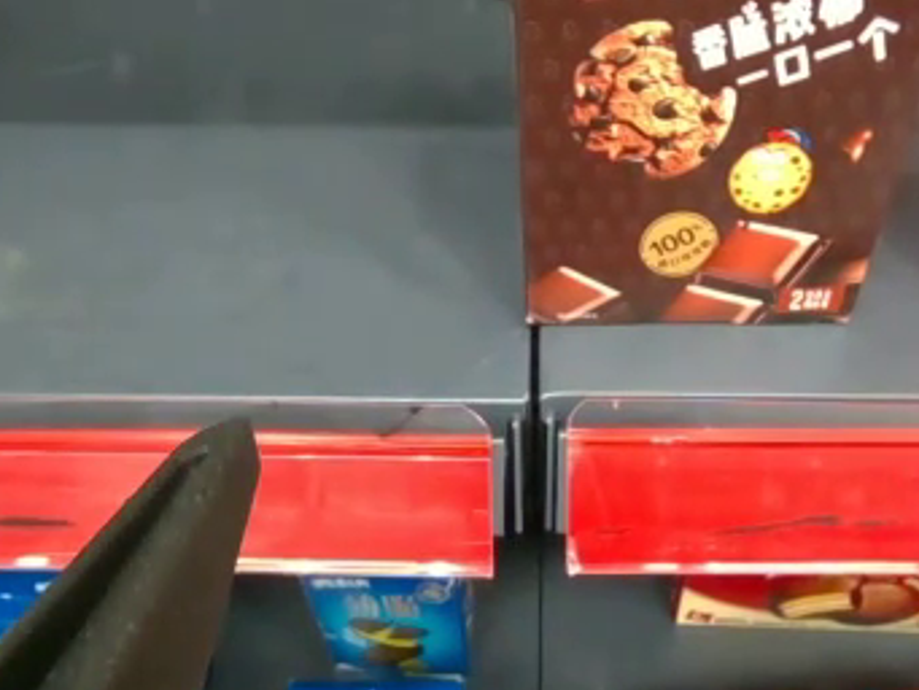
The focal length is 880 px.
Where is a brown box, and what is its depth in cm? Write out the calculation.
Location: (718, 103)
Edge pixels: (524, 157), (901, 157)
Size in pixels = 901 - 524 = 377 px
Physical size: about 8.7 cm
Distance from the camera = focal length * physical size / size in pixels = 880 * 8.7 / 377 = 20.3 cm
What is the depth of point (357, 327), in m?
0.24
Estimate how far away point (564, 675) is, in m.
0.59
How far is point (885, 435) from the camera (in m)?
0.22
